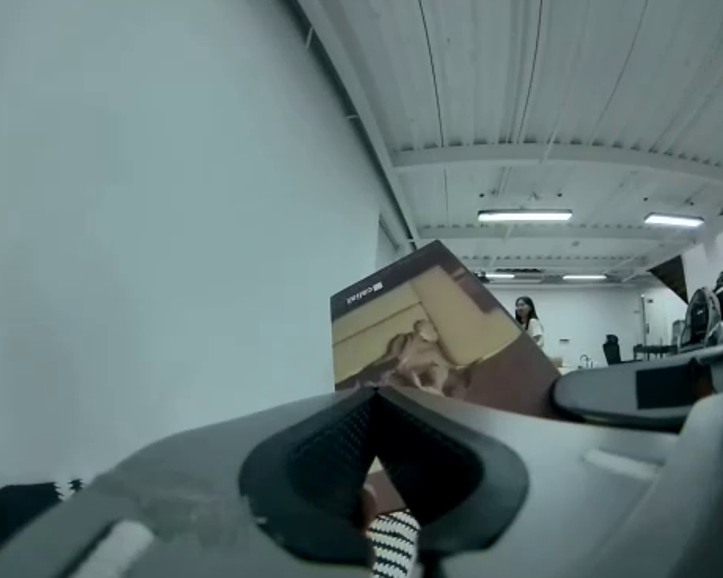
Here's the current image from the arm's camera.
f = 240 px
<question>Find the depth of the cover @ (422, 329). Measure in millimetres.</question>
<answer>194 mm.</answer>
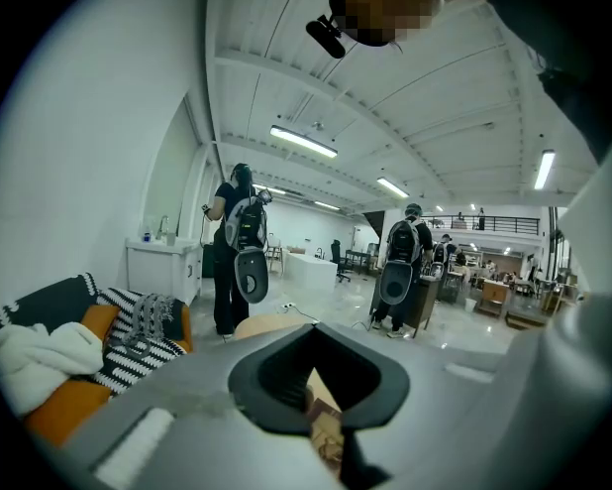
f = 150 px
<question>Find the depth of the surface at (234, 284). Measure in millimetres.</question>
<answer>1174 mm.</answer>
